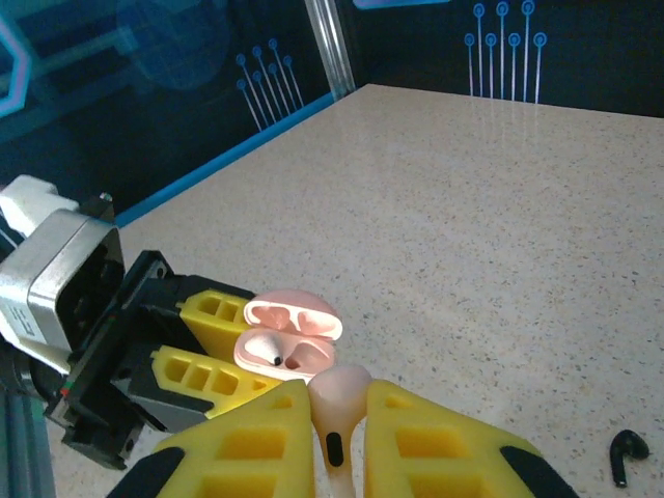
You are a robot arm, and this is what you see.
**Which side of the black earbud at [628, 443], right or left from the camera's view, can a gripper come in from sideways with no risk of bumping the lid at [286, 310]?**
right

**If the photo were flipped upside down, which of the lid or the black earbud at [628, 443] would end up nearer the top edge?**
the black earbud

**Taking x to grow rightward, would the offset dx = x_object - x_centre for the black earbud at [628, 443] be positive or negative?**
positive

